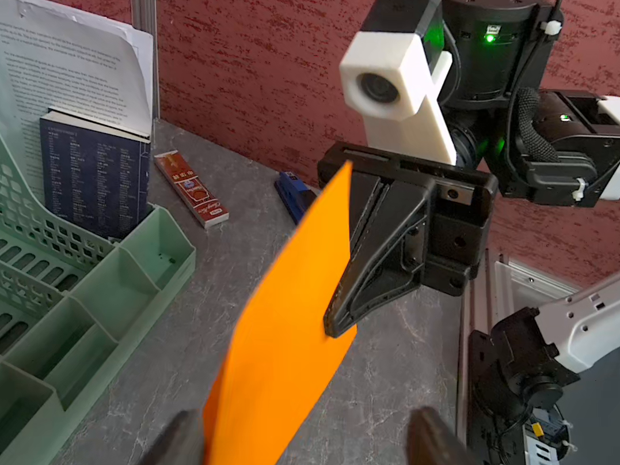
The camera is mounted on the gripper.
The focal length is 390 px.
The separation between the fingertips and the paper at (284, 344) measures five centimetres.
